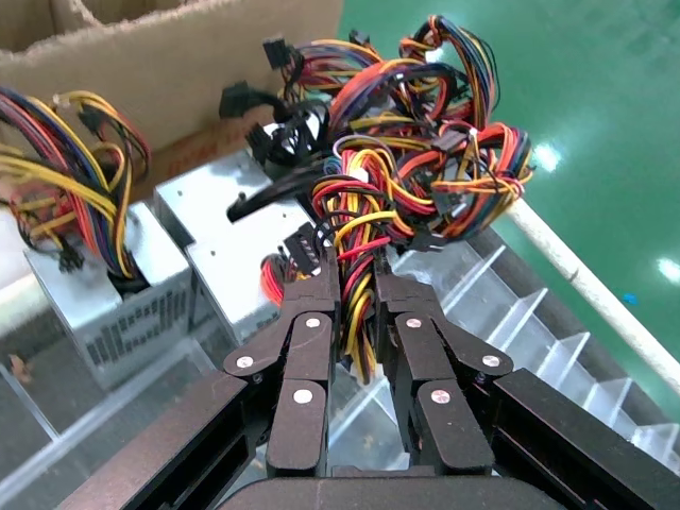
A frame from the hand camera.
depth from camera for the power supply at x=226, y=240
approx. 322 mm
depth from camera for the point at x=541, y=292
approx. 550 mm
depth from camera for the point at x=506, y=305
approx. 556 mm
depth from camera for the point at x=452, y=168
approx. 332 mm
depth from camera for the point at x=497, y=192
approx. 285 mm
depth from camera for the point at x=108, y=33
approx. 319 mm
